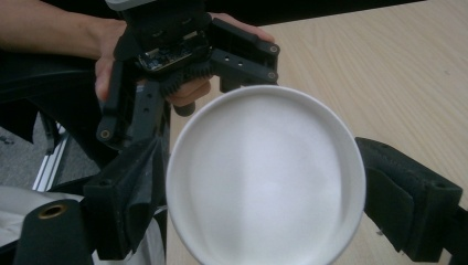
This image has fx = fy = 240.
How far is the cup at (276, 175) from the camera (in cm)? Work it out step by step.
Actual size ≈ 5.9 cm
Opposite edges: (167, 175), (364, 175)
Apparent size = 364 − 167 = 197 px
Distance = focal length × actual size ÷ apparent size = 240 × 5.9 ÷ 197 = 7.2 cm
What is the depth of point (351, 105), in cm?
31.5
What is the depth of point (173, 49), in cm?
16.5
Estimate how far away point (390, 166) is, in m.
0.07
